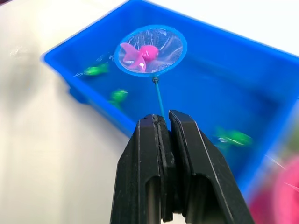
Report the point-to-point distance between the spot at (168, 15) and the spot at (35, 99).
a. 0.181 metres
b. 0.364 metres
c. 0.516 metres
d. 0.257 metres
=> d
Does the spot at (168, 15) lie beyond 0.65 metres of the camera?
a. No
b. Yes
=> a
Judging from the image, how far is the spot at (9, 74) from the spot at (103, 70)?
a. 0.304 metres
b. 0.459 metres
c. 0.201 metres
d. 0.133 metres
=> c
